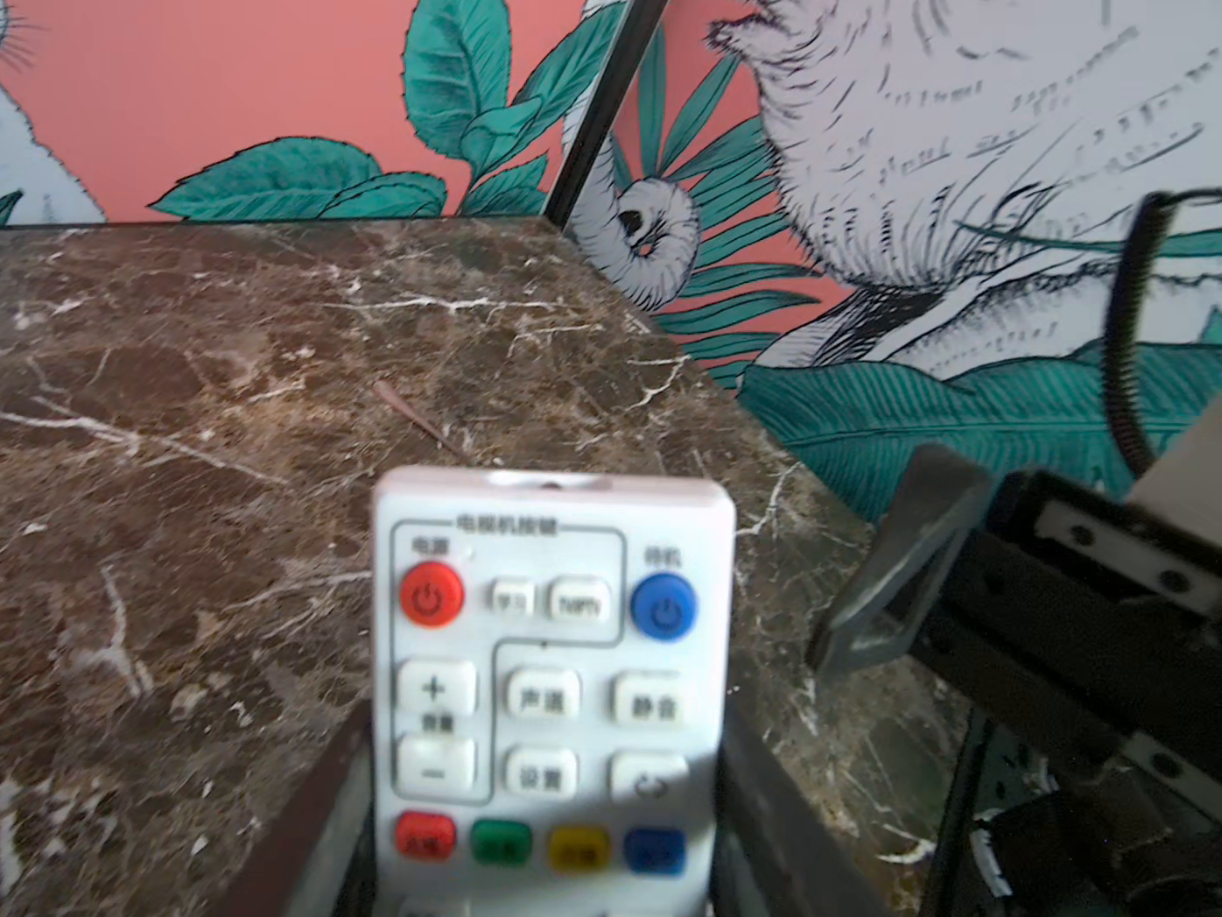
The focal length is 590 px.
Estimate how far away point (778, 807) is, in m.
0.071
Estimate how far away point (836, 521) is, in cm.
62.7
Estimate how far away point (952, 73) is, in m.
0.577
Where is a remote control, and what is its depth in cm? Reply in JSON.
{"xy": [554, 586], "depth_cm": 7.7}
